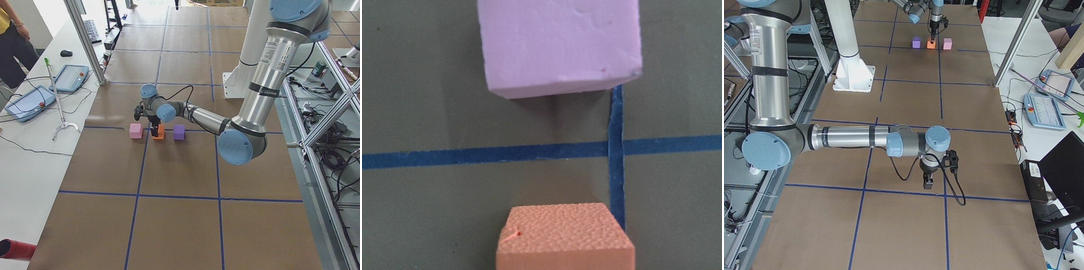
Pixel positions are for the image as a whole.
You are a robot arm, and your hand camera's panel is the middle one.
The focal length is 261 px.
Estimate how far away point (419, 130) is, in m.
0.17
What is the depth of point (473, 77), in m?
0.16
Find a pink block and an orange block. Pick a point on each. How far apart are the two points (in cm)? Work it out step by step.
Pink block: pixel (559, 44), depth ≈ 10.4 cm
Orange block: pixel (564, 237), depth ≈ 12.0 cm
Gap in the image plane ≈ 8.3 cm
Depth gap = 12.0 − 10.4 = 1.6 cm
Straight-line distance = √(gap in the image plane² + depth gap²) = √(8.3² + 1.6²) = 8.5 cm
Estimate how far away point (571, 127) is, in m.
0.17
